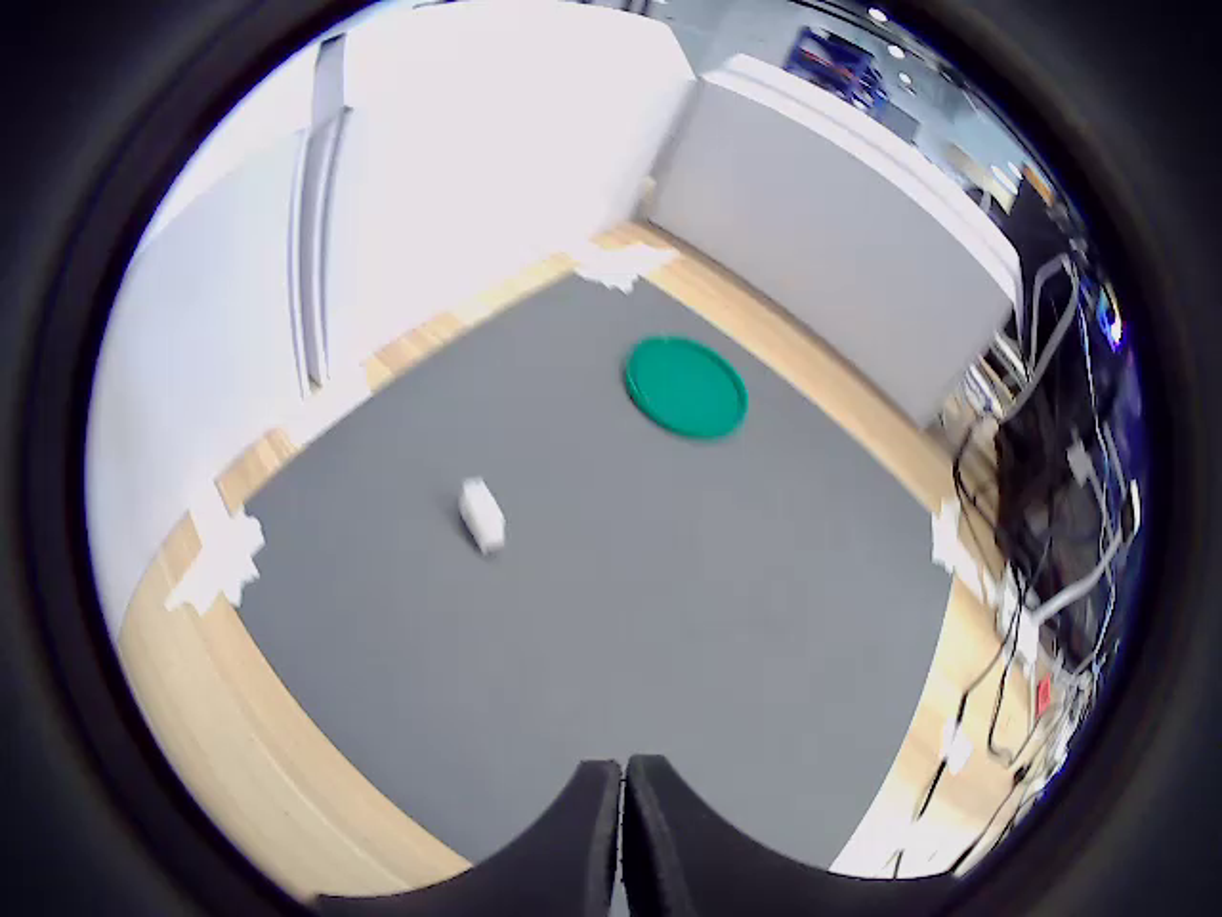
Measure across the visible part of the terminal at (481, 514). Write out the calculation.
Actual size ≈ 3.6 cm
Edges: (463, 482), (500, 549)
Size in the image = √((500 − 463)² + (549 − 482)²) = 77 px
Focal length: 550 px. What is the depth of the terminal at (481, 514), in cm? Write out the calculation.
Distance = focal length × actual size ÷ size in the image = 550 × 3.6 ÷ 77 = 25.7 cm
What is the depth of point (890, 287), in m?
0.380
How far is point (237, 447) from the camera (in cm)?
22.8
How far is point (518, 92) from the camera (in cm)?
22.1
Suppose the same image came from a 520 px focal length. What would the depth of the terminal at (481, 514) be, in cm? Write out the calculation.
Distance = focal length × actual size ÷ size in the image = 520 × 3.6 ÷ 77 = 24.3 cm
